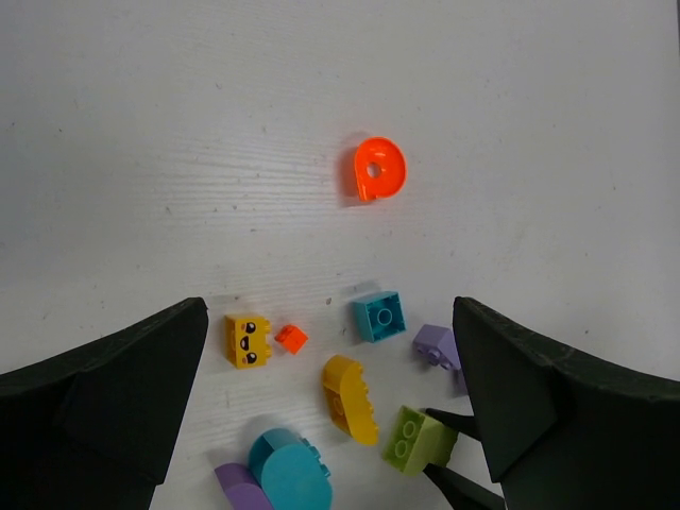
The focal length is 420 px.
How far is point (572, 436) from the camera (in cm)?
7.3
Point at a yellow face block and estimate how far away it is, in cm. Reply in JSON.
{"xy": [249, 351], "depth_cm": 26.0}
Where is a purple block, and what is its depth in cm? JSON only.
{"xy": [432, 342], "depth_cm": 33.5}
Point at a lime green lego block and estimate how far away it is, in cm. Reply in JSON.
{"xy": [421, 441], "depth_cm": 31.9}
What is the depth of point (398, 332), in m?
0.320
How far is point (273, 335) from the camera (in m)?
0.299
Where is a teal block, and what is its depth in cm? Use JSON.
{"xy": [378, 316], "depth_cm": 31.4}
